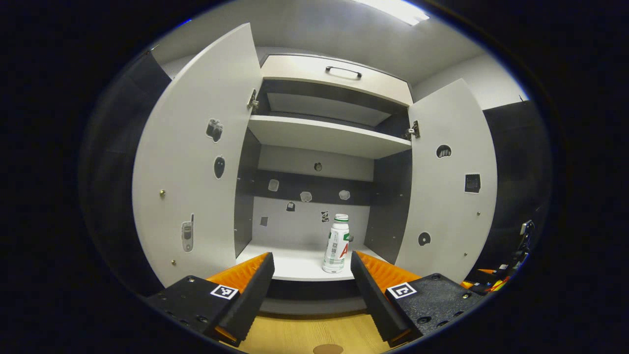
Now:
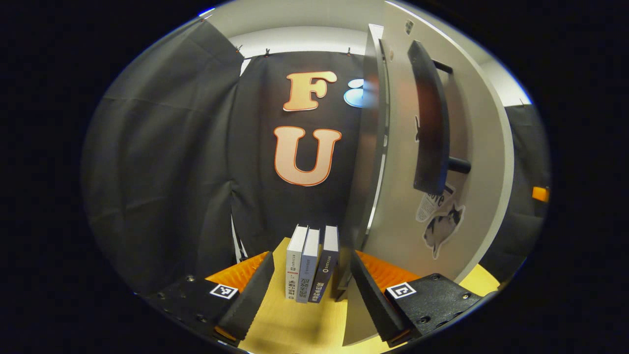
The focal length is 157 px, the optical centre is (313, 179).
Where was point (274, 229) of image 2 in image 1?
hidden
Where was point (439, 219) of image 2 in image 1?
moved
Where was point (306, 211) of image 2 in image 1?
hidden
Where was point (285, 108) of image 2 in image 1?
hidden
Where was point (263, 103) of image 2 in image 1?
hidden
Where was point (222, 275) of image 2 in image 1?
on the gripper
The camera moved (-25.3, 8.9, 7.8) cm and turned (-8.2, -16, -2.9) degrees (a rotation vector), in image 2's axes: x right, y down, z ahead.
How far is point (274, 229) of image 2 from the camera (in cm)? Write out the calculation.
In image 1: hidden, so can't triangulate
Estimated depth ≈ 83.1 cm
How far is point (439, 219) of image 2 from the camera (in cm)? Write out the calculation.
In image 1: it moved, so can't triangulate
Estimated depth ≈ 9.3 cm
